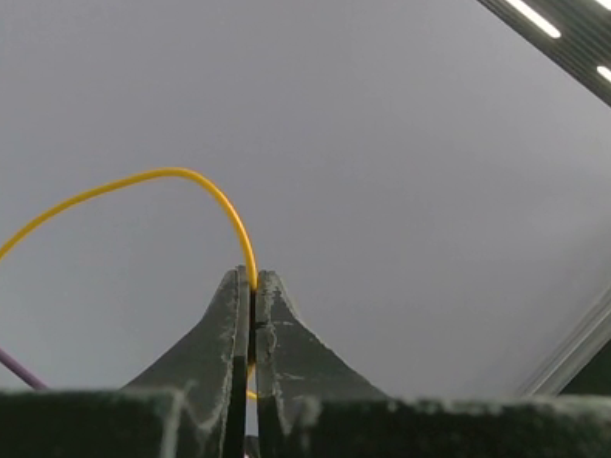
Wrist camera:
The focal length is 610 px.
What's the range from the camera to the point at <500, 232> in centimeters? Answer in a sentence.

The camera's distance to the point at <500, 232> comes out to 88.2 cm.

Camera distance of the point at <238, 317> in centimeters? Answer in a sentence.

The range from the camera to the point at <238, 317> is 10.5 cm.

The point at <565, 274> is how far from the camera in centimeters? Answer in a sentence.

The range from the camera to the point at <565, 274> is 90.3 cm.

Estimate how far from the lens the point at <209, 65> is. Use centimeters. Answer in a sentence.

The picture puts the point at <209, 65> at a depth of 81.5 cm.

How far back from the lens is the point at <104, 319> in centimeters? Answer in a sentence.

The camera is separated from the point at <104, 319> by 89.7 cm.

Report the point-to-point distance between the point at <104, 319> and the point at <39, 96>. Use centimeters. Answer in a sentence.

In the real scene, the point at <104, 319> and the point at <39, 96> are separated by 34.1 cm, point to point.

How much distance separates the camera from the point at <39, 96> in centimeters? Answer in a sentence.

The camera is separated from the point at <39, 96> by 81.9 cm.

